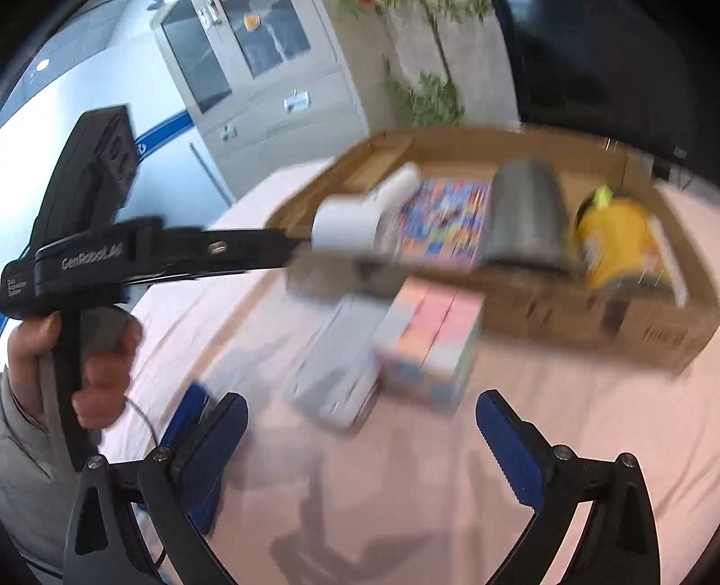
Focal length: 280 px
Query: In this picture, how far from the camera is the case located at (338, 374)? Measure in millimetres. Answer in JSON.
Result: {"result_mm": 202}
Query: In this picture, how far from the camera is the spot at pixel (331, 523)? Measure in millimetres. Answer in JSON.
Result: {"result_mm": 146}
Query: In this picture, how far from the camera is the spot at pixel (588, 305)? Measure in millimetres. Answer in JSON.
Result: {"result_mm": 137}
Query: In this picture, how far from the camera is the spot at pixel (544, 218)? Measure in millimetres. Answer in JSON.
Result: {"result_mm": 170}
Query: In this picture, how far from the camera is the spot at pixel (398, 353)? Measure in millimetres. Answer in JSON.
Result: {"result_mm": 156}
Query: In this picture, how far from the camera is the spot at pixel (330, 244)? Measure in millimetres. Answer in JSON.
Result: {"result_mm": 223}
